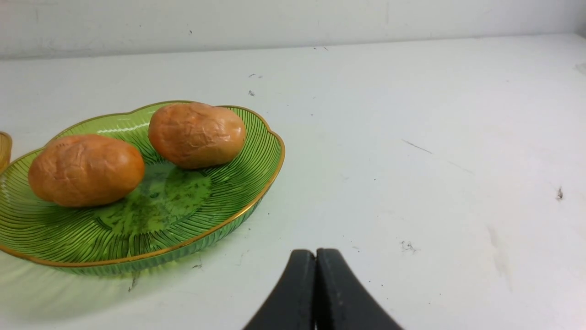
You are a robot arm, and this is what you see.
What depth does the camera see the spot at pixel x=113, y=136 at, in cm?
44.4 centimetres
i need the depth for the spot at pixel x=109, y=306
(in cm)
29.3 centimetres
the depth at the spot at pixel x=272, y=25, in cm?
73.6 centimetres
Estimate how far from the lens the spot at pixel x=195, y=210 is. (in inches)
14.7 inches
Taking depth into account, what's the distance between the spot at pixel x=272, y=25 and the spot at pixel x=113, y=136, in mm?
395 millimetres
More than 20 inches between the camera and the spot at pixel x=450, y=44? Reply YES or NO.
YES
